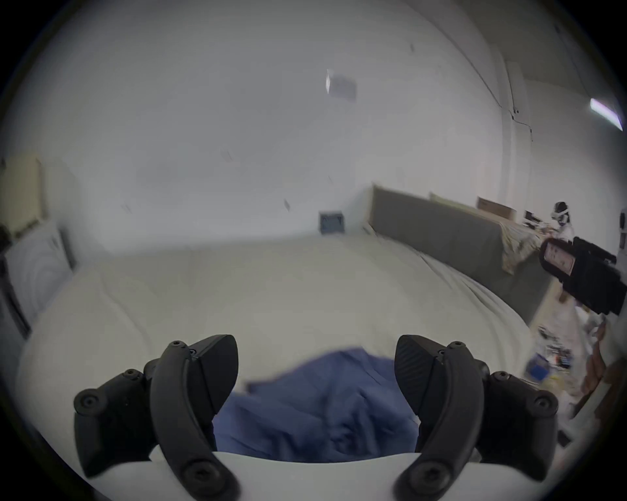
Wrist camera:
[request] the depth at the point at (357,393)? (in m)
[reply] about 0.287 meters
[request] How far is it from the point at (208,142) over to the point at (233,222)? (in m)
[reply] about 0.474 meters
[request] how much farther is the point at (420,118) compared to the point at (208,142)
(in m)
[reply] about 0.433 meters
[request] Tell me the distance between the camera and the point at (363,292). (in m)
[reply] about 0.615 meters
